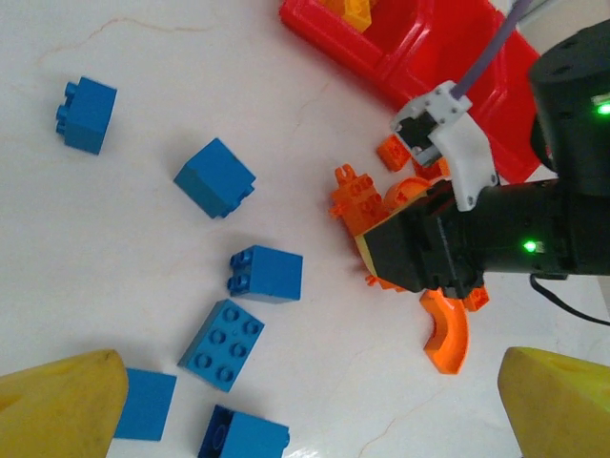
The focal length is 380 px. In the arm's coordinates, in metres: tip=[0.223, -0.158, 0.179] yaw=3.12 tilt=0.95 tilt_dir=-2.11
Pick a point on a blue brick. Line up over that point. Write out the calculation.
Blue brick: pixel (221, 347)
Where the gripper would land: (155, 364)
Offset right in the picture ≈ 0.034 m
Offset up in the picture ≈ 0.010 m
Picture right, in the arm's axes = (cos(yaw), sin(yaw)) = (cos(3.12), sin(3.12)) = (-1.000, 0.022)
Picture up, in the arm's axes = (-sin(yaw), cos(yaw)) = (-0.022, -1.000)
Move = offset right × picture right + offset up × picture up = 0.034 × (-1.000, 0.022) + 0.010 × (-0.022, -1.000) = (-0.034, -0.009) m
New position = tip + move = (0.223, -0.158) + (-0.034, -0.009) = (0.189, -0.167) m
Length of the move = √((-0.034)² + (-0.009)²) = 0.035 m
Lined up before moving (within 0.02 m)? 0.035 ≥ 0.02, so no
